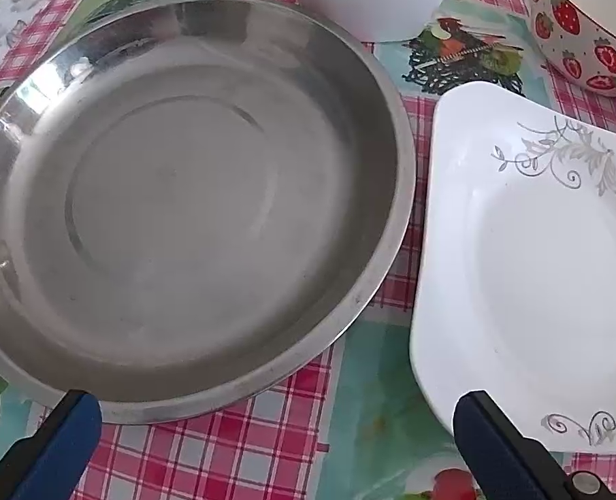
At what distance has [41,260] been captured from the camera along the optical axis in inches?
7.22

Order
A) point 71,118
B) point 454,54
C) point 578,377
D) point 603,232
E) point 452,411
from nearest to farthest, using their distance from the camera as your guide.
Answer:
point 452,411 → point 578,377 → point 603,232 → point 71,118 → point 454,54

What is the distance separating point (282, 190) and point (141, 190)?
0.072 meters

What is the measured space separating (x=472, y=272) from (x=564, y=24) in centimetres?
17.4

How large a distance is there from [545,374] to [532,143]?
0.116m

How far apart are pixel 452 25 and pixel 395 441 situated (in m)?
0.260

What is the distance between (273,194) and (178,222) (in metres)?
0.047

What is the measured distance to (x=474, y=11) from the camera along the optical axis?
25.6cm

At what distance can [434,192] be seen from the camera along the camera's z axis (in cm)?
16.8

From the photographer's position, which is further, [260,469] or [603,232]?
[603,232]

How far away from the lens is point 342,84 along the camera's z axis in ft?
0.660

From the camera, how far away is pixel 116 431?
15.1 centimetres

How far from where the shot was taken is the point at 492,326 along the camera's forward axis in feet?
0.542

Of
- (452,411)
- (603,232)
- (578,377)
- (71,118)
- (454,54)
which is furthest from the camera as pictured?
(454,54)

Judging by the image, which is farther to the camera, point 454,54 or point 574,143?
point 454,54

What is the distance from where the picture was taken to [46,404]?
128mm

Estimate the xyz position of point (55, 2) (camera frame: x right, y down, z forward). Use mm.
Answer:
(-219, -228, 276)

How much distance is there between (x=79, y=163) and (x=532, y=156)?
246mm

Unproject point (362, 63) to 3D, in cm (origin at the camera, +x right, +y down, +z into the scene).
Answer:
(2.8, -9.0, 18.8)

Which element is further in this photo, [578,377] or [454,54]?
[454,54]

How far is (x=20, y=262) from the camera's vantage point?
18.0 centimetres

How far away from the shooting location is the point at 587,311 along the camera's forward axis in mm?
169

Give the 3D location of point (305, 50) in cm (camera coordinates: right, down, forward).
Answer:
(0.0, -10.9, 21.0)
